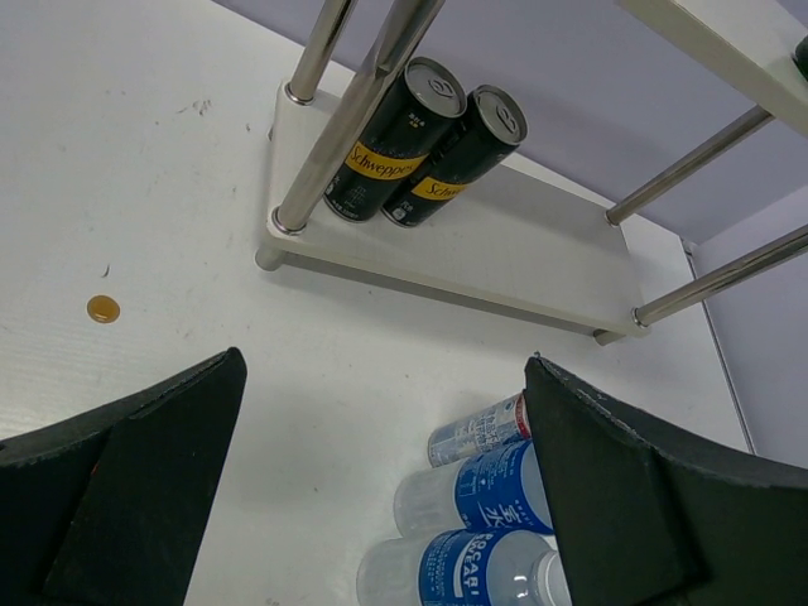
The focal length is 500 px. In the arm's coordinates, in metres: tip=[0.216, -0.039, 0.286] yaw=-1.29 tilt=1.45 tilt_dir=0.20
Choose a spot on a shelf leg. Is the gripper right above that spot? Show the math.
Shelf leg: pixel (410, 18)
Where the gripper would land: (203, 500)
Offset right in the picture ≈ 0.011 m
Offset up in the picture ≈ 0.203 m
Picture right, in the arm's axes = (cos(yaw), sin(yaw)) = (cos(-1.29), sin(-1.29)) = (0.277, -0.961)
Picture up, in the arm's axes = (-sin(yaw), cos(yaw)) = (0.961, 0.277)
Move = offset right × picture right + offset up × picture up = 0.011 × (0.277, -0.961) + 0.203 × (0.961, 0.277) = (0.198, 0.046) m
New position = tip + move = (0.216, -0.039) + (0.198, 0.046) = (0.414, 0.007) m
Length of the move = √(0.198² + 0.046²) = 0.203 m
Lined up (within 0.02 m)? 0.203 ≥ 0.02, so no
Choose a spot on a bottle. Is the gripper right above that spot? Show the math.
Bottle: pixel (461, 567)
Where the gripper would land: (203, 500)
Offset right in the picture ≈ 0.132 m
Offset up in the picture ≈ -0.044 m
Picture right, in the arm's axes = (cos(yaw), sin(yaw)) = (cos(-1.29), sin(-1.29)) = (0.277, -0.961)
Picture up, in the arm's axes = (-sin(yaw), cos(yaw)) = (0.961, 0.277)
Move = offset right × picture right + offset up × picture up = 0.132 × (0.277, -0.961) + (-0.044) × (0.961, 0.277) = (-0.006, -0.139) m
New position = tip + move = (0.216, -0.039) + (-0.006, -0.139) = (0.210, -0.178) m
Length of the move = √((-0.006)² + (-0.139)²) = 0.139 m
Lined up (within 0.02 m)? 0.139 ≥ 0.02, so no
